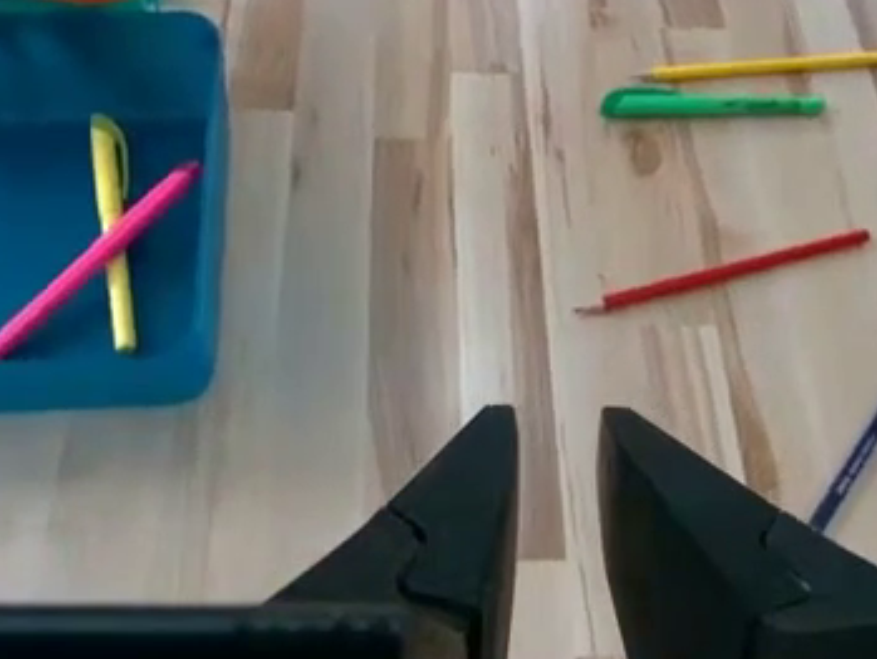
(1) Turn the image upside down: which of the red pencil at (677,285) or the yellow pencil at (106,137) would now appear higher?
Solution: the red pencil
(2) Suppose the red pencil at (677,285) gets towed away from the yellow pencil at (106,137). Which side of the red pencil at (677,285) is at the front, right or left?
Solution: right
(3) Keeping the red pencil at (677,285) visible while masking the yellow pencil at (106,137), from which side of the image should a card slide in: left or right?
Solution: left
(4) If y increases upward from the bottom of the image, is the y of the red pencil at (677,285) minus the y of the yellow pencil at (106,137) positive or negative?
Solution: negative
